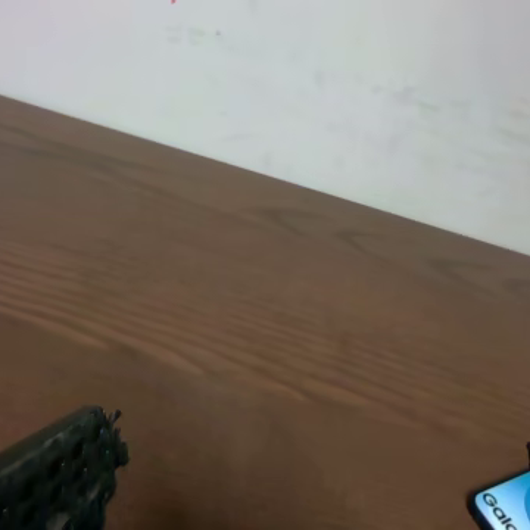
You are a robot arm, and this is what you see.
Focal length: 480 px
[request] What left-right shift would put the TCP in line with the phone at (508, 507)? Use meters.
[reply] It's 0.112 m right.
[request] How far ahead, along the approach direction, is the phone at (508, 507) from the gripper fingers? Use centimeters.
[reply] 12.4 cm more.
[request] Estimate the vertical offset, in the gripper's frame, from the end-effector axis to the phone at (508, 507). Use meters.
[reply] It's 0.186 m down.
